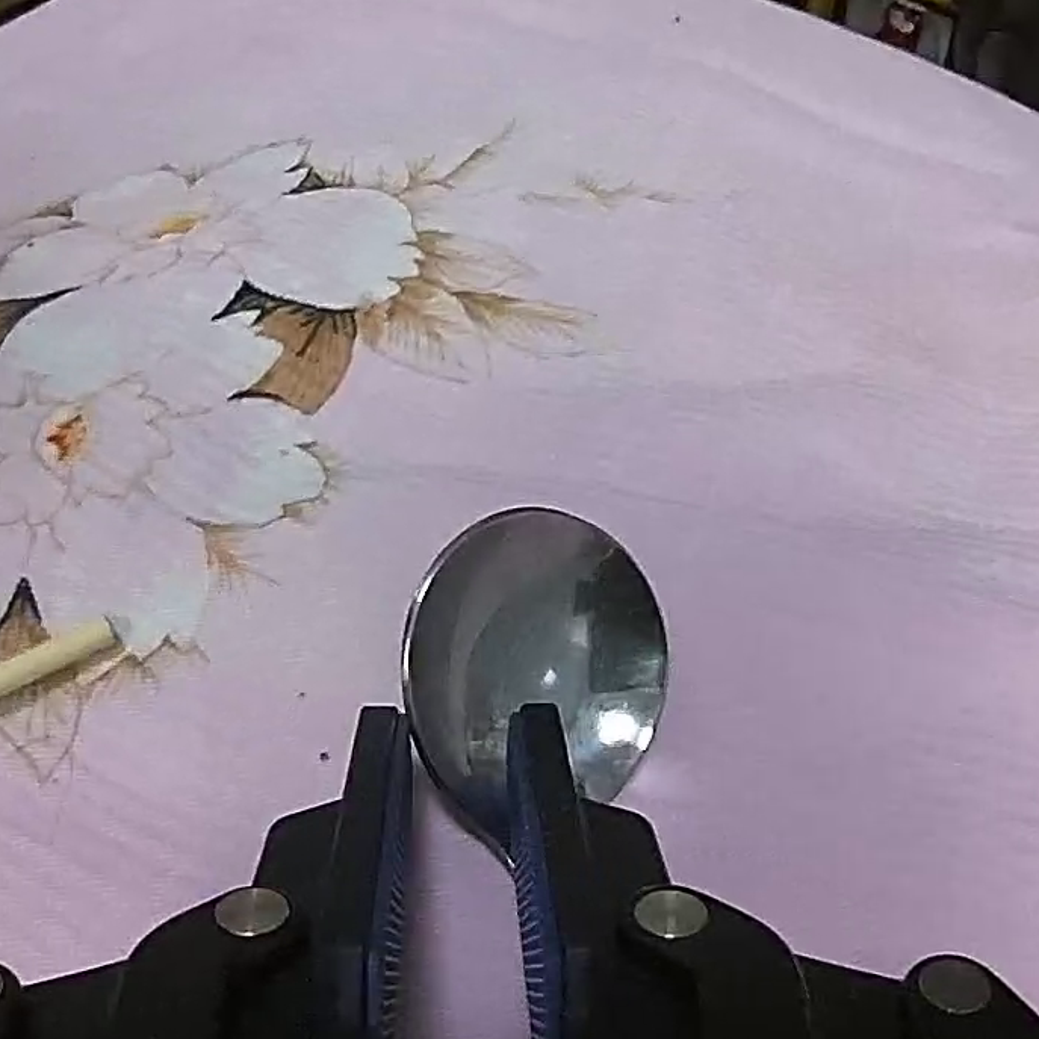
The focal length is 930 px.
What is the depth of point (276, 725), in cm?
13.5
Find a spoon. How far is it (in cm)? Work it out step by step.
Location: (531, 613)
Edges: (414, 739), (652, 595)
Apparent span = sqrt((652 - 414)^2 + (739 - 595)^2) = 278 px
True span: about 4.0 cm
Depth = focal length * true span / apparent span = 930 * 4.0 / 278 = 13.4 cm
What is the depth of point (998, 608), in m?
0.143
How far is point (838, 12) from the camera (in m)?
1.431
